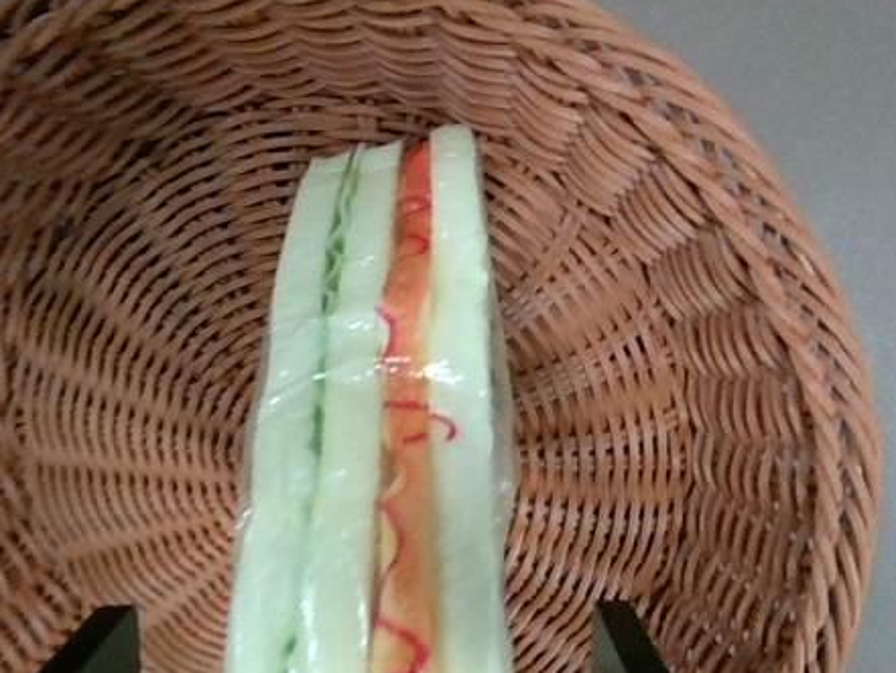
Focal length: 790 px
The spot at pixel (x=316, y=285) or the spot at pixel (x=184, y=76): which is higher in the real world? The spot at pixel (x=316, y=285) is higher.
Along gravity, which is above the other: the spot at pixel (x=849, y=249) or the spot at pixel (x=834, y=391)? The spot at pixel (x=834, y=391) is higher.
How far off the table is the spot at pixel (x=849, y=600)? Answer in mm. Its height is 58 millimeters.
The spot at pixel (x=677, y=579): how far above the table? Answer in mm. It's 16 millimeters up.
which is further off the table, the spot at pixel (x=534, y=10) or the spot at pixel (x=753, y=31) It's the spot at pixel (x=534, y=10).
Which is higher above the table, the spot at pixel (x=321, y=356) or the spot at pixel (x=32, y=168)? The spot at pixel (x=321, y=356) is higher.
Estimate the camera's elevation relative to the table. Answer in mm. The camera is at 243 millimeters.
